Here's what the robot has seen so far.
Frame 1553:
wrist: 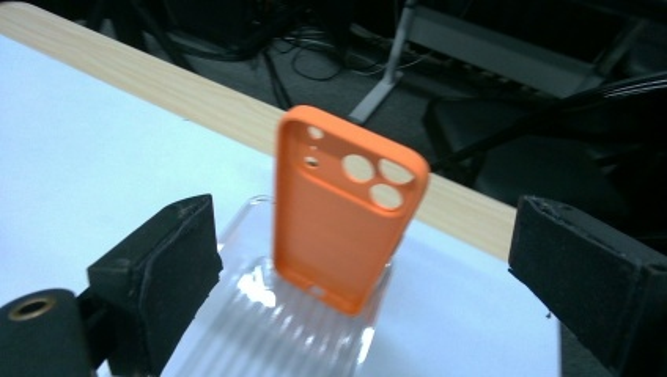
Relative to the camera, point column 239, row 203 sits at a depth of 1.0 feet.
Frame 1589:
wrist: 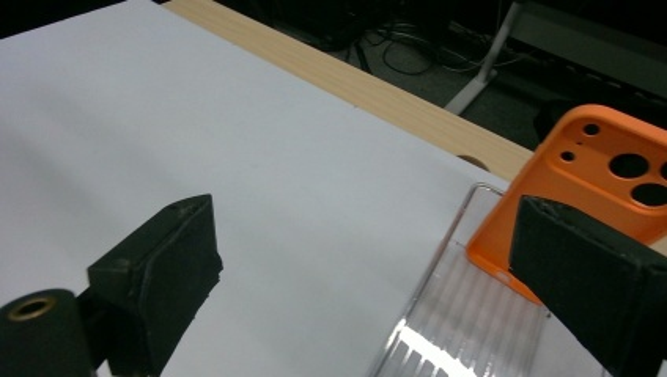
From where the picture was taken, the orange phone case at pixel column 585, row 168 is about 0.6 feet away.
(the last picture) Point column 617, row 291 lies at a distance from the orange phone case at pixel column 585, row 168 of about 0.5 feet.
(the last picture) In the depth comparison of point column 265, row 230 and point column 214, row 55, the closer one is point column 265, row 230.
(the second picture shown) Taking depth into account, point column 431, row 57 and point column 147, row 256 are 6.1 feet apart.
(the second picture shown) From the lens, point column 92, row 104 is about 1.2 feet away.
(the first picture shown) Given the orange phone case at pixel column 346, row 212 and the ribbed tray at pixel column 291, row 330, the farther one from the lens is the ribbed tray.
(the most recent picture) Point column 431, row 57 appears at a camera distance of 5.6 feet.
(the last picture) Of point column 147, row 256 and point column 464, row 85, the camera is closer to point column 147, row 256.
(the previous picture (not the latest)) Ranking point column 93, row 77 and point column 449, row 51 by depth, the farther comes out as point column 449, row 51.
